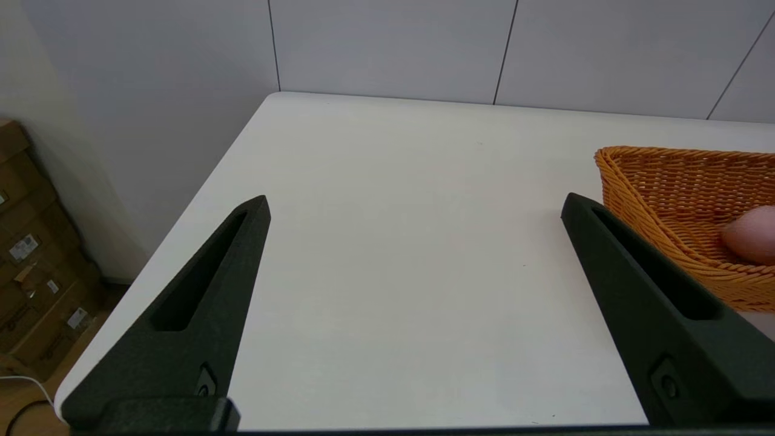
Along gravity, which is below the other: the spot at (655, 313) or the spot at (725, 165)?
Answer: spot at (725, 165)
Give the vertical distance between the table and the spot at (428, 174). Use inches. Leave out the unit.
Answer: 0.0
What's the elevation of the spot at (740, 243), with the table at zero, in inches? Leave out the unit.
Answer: 1.3
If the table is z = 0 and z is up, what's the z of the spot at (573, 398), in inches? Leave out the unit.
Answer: 0.0
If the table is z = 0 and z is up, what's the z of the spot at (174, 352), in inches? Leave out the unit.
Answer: 9.0
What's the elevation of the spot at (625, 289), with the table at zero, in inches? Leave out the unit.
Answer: 8.8
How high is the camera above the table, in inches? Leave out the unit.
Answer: 11.5
